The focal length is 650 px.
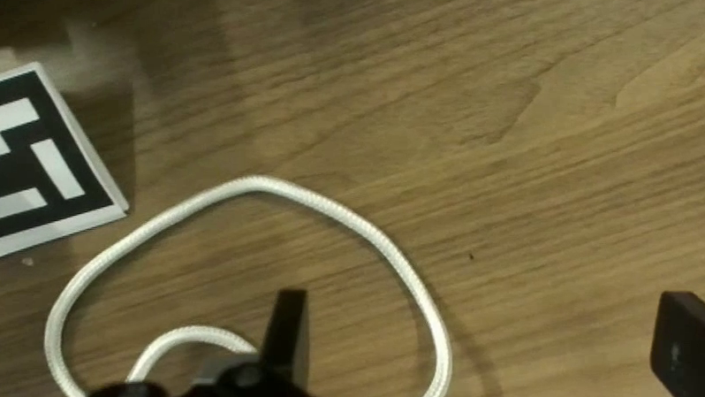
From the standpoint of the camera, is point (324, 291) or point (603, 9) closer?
point (603, 9)

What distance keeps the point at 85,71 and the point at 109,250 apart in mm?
75

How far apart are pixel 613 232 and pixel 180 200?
17.9 cm

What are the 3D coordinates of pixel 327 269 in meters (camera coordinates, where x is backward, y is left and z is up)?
(-0.272, 0.011, -0.030)

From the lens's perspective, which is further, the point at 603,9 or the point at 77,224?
the point at 77,224

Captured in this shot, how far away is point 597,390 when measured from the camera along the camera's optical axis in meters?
0.267

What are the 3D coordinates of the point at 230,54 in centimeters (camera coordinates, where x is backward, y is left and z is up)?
(-26.5, 4.9, 5.8)

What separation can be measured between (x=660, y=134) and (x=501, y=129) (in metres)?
0.061

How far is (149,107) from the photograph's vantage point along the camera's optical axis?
0.890 feet

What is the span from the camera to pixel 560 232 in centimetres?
26.1

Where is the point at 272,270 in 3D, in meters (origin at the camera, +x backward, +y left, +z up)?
(-0.274, 0.034, -0.031)

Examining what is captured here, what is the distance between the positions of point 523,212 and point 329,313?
0.091 meters

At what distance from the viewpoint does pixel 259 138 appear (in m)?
0.268

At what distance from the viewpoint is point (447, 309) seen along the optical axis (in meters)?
0.269

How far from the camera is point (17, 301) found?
288mm

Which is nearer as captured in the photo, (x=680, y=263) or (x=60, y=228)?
(x=680, y=263)

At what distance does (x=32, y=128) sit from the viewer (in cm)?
25.8

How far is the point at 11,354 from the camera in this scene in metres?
0.292

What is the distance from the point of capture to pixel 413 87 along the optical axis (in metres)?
0.260

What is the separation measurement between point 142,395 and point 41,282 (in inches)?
8.11
